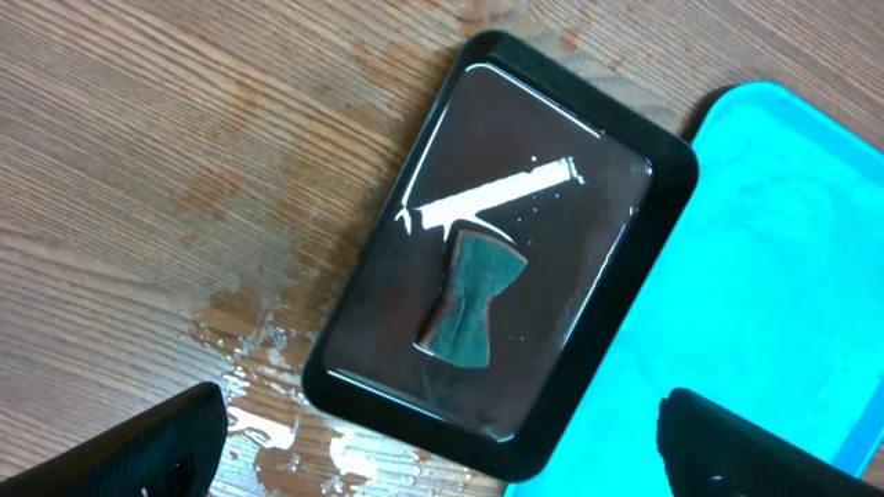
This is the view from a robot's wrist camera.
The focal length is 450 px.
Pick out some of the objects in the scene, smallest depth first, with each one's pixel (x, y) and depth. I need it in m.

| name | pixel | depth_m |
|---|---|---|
| green sponge | [482, 267] | 0.308 |
| black rectangular tray | [520, 456] | 0.342 |
| bright blue tray | [764, 300] | 0.375 |

